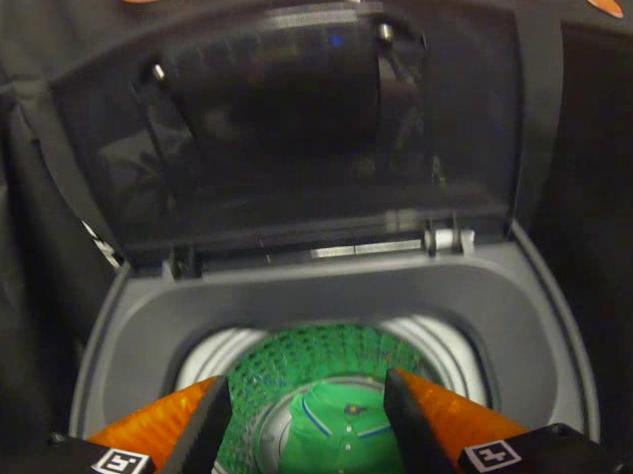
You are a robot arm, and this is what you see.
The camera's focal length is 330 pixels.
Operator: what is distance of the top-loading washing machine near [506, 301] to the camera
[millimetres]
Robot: 223
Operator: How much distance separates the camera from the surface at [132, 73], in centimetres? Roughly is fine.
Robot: 17
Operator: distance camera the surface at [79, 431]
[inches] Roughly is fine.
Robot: 6
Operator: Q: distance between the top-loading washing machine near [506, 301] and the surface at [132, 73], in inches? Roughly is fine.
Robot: 13
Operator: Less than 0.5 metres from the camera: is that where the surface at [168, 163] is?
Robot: Yep.
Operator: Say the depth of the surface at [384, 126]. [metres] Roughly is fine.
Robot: 0.21
